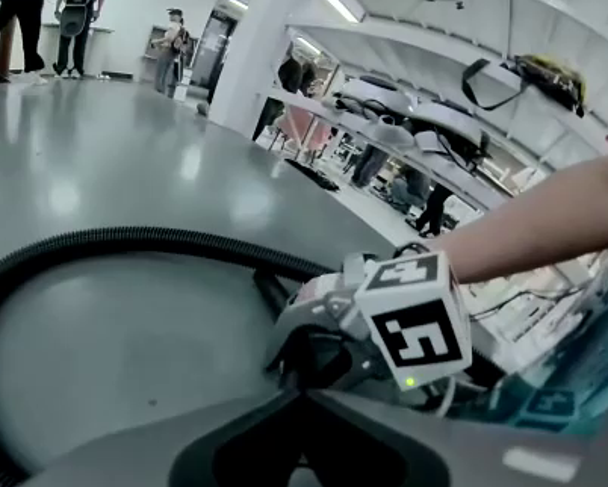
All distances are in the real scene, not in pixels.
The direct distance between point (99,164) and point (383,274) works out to 68.2 cm.
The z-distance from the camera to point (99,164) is 45.3 cm.
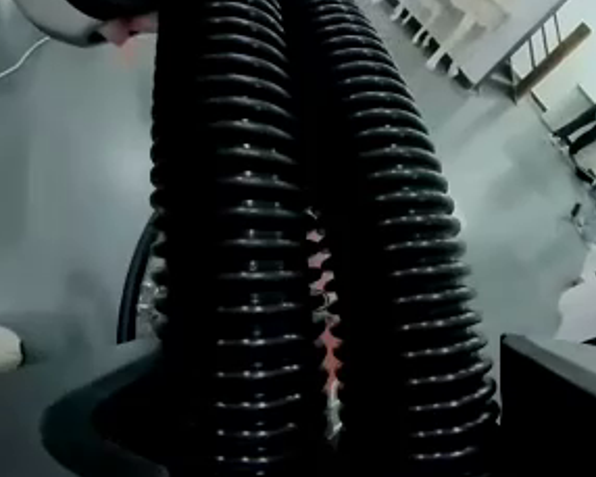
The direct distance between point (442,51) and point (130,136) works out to 240.2 cm.
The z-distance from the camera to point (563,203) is 231.0 cm.
